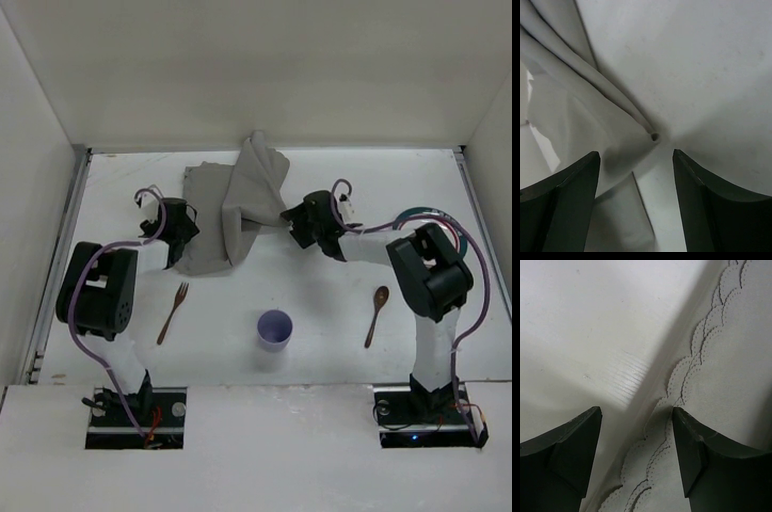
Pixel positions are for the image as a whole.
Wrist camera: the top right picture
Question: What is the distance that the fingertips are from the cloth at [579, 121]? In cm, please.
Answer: 8 cm, roughly.

